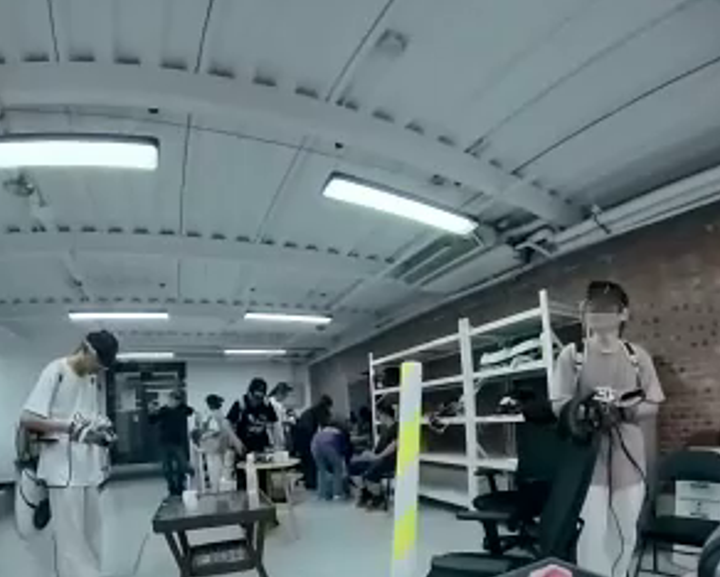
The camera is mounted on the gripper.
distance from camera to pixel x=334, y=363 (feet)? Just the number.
18.2
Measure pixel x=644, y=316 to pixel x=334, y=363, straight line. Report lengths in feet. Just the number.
13.5
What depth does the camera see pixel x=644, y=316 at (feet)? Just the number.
8.5
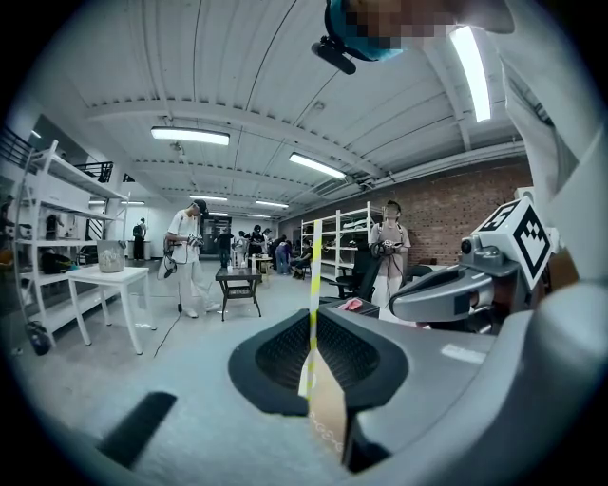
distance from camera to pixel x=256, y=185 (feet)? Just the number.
13.5
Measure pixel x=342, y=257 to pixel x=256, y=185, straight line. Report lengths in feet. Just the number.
11.0
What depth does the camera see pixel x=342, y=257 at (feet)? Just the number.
12.8
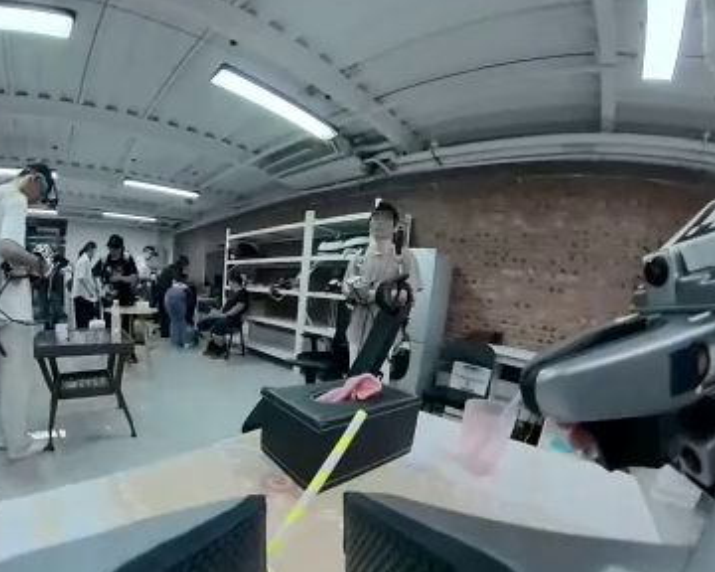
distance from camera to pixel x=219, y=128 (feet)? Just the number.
10.6
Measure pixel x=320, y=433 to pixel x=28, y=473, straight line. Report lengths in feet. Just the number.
5.8
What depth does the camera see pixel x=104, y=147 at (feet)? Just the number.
10.3
